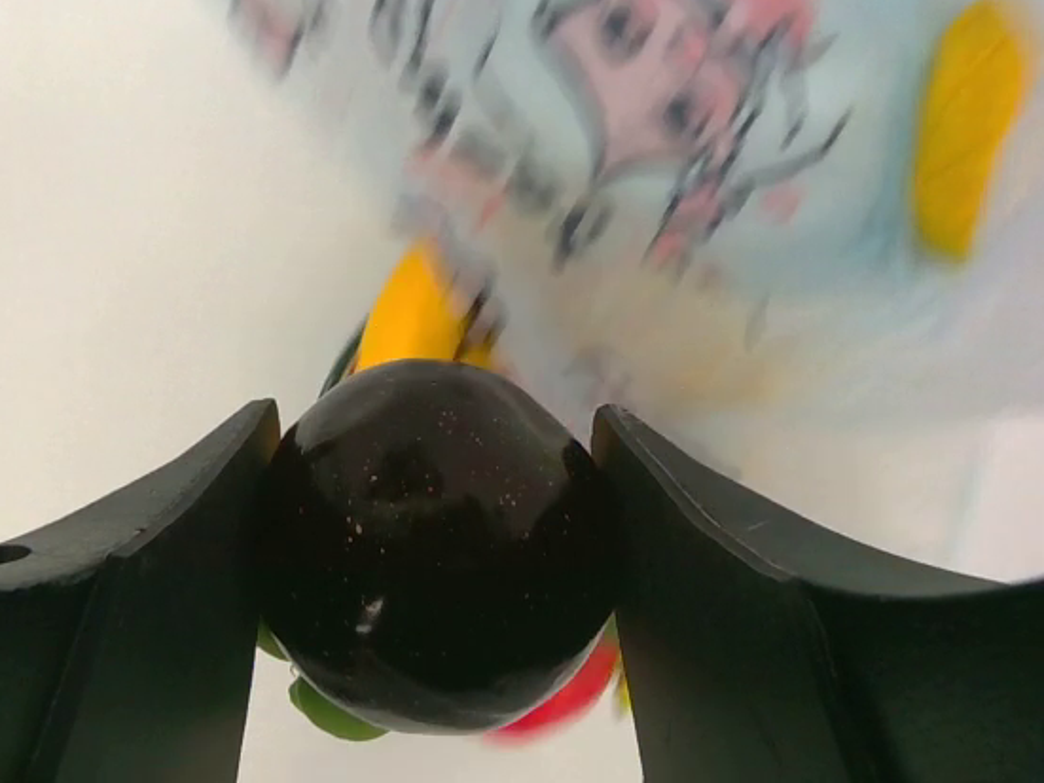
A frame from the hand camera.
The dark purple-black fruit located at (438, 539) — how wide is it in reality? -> Approximately 6 cm.
